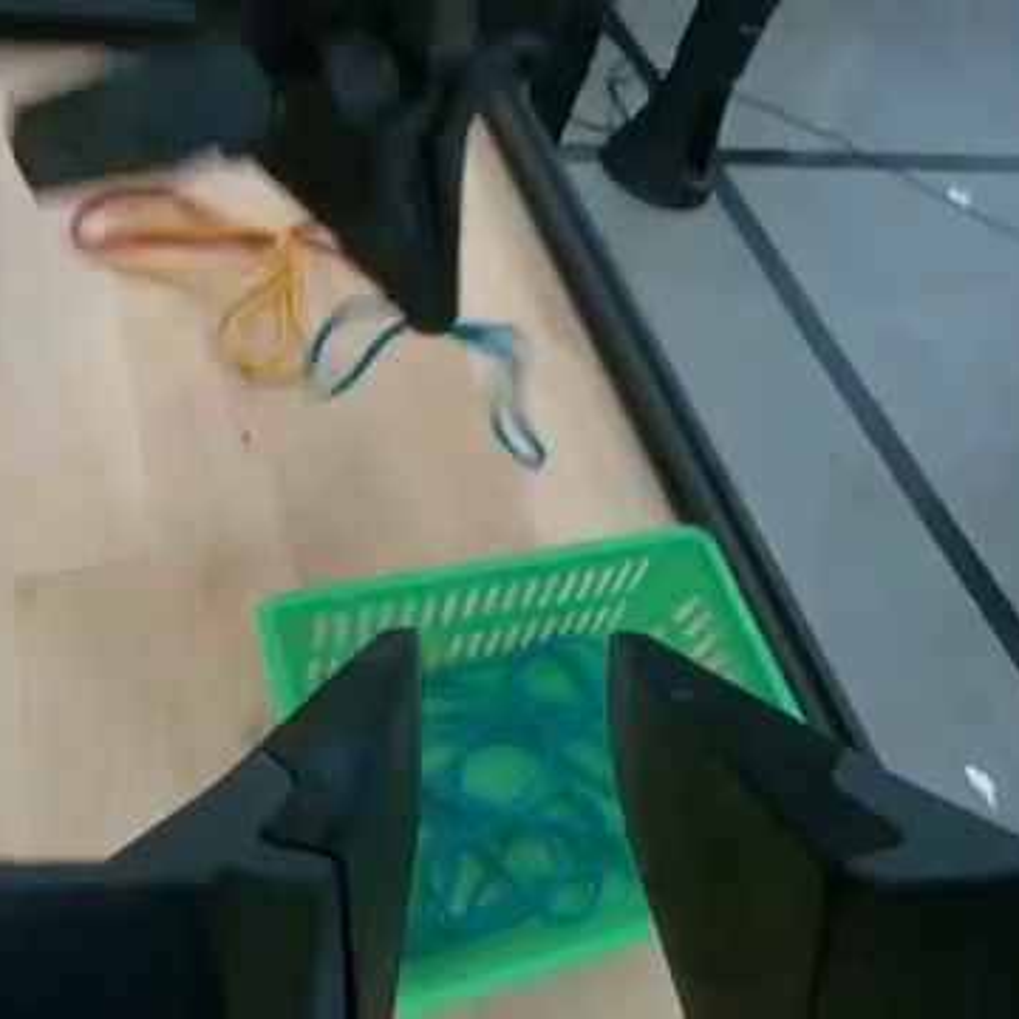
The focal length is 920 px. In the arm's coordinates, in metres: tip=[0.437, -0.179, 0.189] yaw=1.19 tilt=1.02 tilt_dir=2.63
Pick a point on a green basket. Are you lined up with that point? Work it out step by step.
Green basket: at (643, 581)
Spot straight below the gripper: (328, 982)
Gap right in the image ≈ 0.096 m
Gap up in the image ≈ 0.121 m
Image right, in the arm's axes = (cos(yaw), sin(yaw)) = (cos(1.19), sin(1.19)) = (0.372, 0.928)
Image up, in the arm's axes = (-sin(yaw), cos(yaw)) = (-0.928, 0.372)
Move = gap right × image right + gap up × image up = 0.096 × (0.372, 0.928) + 0.121 × (-0.928, 0.372) = (-0.077, 0.134) m
Goal = tip + move = (0.437, -0.179) + (-0.077, 0.134) = (0.360, -0.045) m
Distance to move = √((-0.077)² + 0.134²) = 0.155 m
Lined up (within 0.02 m)? 0.155 ≥ 0.02, so no
